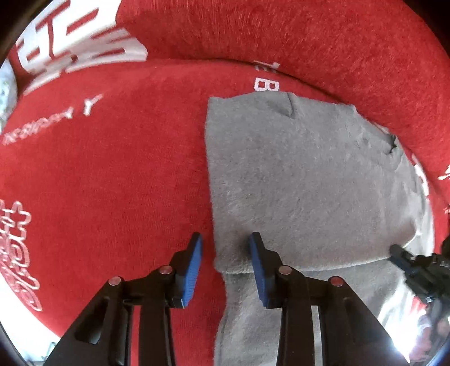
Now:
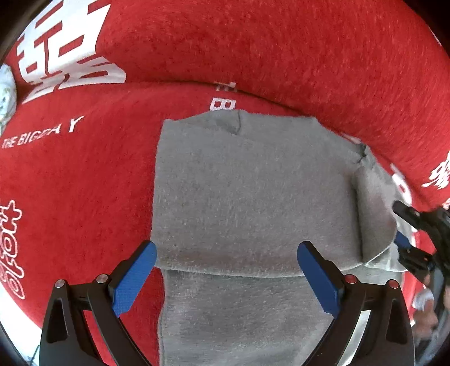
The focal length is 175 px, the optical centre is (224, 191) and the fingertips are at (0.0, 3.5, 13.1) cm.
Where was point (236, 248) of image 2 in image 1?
[302, 244]
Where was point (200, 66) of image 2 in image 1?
[245, 42]
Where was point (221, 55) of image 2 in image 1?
[272, 33]
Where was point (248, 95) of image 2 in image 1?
[289, 77]
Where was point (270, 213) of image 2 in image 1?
[329, 206]
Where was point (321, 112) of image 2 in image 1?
[359, 101]
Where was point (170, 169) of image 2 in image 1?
[227, 156]
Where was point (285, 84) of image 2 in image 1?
[333, 71]
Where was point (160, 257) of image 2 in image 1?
[231, 261]
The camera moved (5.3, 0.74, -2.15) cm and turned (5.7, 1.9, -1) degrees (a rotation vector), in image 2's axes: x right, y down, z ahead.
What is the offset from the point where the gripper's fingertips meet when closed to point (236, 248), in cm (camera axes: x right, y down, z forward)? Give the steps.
Same point in image 1: (302, 244)
Lens distortion: too large to triangulate
Depth by eye: about 15.7 cm
Right of the camera: about 1.1 cm
Down from the camera: about 5.3 cm
Offset = (right, down, depth) - fingertips = (1.1, 5.3, 15.7) - (0.0, 3.5, 13.1) = (1.1, 1.8, 2.6) cm
Between the fingers? no
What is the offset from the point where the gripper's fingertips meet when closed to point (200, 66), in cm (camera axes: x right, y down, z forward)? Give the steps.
Same point in image 1: (245, 42)
Lens distortion: too large to triangulate
Depth by eye: about 18.4 cm
Right of the camera: about -3.1 cm
Down from the camera: about -16.5 cm
Offset = (right, down, depth) - fingertips = (-3.1, -16.5, 18.4) - (0.0, 3.5, 13.1) = (-3.1, -20.0, 5.3) cm
Between the fingers? no
